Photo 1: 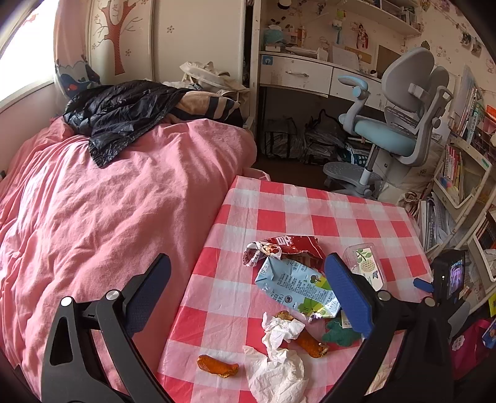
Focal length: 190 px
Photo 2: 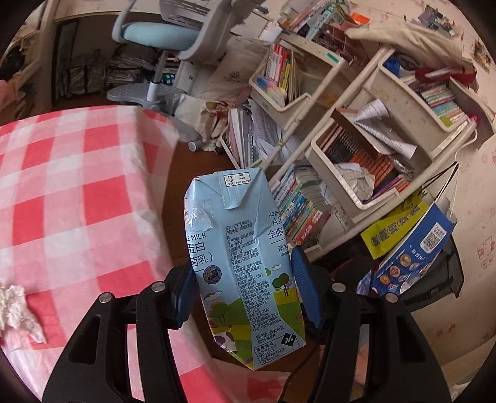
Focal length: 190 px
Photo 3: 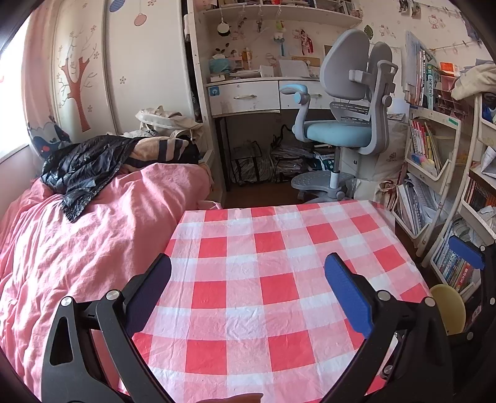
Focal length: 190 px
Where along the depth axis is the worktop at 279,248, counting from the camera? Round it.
about 0.35 meters
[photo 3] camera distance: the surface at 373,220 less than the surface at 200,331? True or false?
false
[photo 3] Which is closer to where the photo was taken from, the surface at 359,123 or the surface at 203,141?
the surface at 359,123
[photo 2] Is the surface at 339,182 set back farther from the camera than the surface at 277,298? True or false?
true
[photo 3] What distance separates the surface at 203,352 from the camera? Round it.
about 0.19 meters
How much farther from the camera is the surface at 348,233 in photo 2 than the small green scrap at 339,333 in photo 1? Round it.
0.32 meters
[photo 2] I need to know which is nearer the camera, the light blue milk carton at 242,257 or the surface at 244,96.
the light blue milk carton at 242,257
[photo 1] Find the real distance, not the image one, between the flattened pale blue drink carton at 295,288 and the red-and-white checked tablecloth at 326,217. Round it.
about 0.20 meters
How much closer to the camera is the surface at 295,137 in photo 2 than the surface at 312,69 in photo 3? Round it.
0.62 meters
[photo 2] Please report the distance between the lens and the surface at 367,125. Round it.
about 0.40 meters
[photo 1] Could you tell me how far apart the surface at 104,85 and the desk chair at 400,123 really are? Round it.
about 1.45 meters
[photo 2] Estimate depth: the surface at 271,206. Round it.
about 0.11 meters
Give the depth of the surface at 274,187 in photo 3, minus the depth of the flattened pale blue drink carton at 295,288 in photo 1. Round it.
1.21 meters
